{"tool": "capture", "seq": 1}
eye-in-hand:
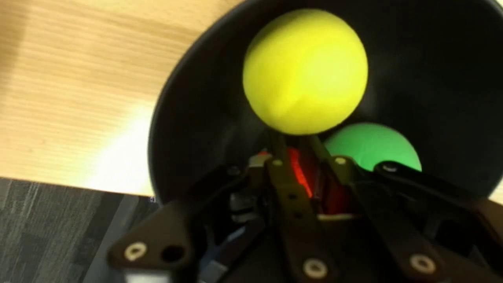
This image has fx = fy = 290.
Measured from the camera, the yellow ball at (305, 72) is 13 cm away.
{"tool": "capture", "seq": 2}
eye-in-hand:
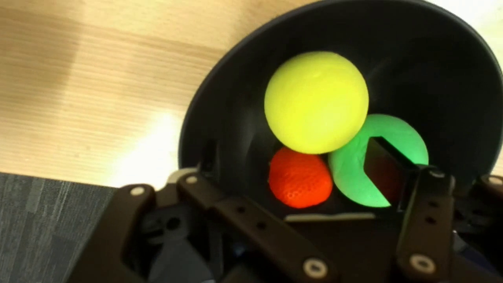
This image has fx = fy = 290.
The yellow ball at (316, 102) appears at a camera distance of 15 cm.
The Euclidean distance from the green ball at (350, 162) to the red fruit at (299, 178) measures 3 cm.
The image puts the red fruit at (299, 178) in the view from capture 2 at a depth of 19 cm.
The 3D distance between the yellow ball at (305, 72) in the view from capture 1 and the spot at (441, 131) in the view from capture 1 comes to 9 cm.
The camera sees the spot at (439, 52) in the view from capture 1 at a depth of 15 cm.
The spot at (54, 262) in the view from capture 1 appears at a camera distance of 126 cm.
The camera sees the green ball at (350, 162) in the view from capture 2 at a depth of 18 cm.
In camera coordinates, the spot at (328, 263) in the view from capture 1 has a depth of 7 cm.
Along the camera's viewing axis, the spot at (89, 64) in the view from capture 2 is 19 cm out.
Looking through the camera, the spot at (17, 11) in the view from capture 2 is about 18 cm away.
